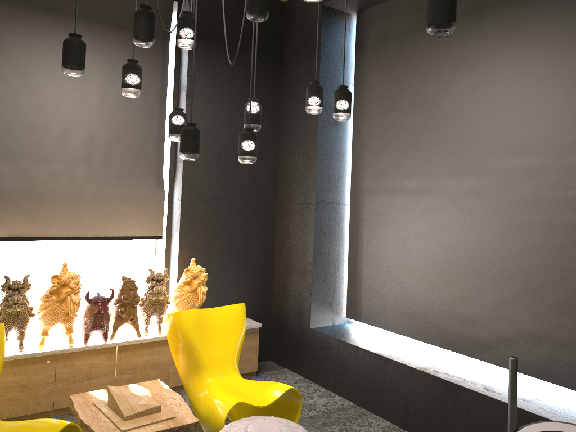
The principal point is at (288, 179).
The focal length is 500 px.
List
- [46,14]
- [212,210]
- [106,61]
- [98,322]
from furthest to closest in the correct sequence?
[212,210] → [106,61] → [46,14] → [98,322]

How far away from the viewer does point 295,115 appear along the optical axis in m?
5.25

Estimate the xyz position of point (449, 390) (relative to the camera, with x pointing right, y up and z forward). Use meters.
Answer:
(1.14, -1.48, 3.50)

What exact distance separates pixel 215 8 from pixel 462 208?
3089 mm

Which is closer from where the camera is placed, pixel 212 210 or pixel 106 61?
pixel 106 61

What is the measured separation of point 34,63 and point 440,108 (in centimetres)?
350

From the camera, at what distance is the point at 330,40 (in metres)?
5.02

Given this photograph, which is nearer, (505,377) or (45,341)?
(505,377)

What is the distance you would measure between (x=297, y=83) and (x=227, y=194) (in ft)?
4.52

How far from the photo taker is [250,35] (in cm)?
528

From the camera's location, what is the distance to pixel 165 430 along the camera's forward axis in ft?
9.94

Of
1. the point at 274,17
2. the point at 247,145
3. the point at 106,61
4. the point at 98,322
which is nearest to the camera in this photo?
the point at 247,145

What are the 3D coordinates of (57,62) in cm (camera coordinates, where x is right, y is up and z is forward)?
(-203, 104, 440)

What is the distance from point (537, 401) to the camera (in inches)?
126

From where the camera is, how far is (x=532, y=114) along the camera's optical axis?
3.57m

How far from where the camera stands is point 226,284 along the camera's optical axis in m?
5.08

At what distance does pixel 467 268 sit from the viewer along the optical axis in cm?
393

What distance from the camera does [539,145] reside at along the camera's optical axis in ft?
11.5

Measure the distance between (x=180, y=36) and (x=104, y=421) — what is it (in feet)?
8.09

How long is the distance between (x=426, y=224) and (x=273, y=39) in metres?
2.61

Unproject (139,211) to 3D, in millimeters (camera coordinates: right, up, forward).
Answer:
(-1432, -301, 4789)

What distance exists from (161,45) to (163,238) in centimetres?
192

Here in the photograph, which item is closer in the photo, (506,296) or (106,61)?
(506,296)
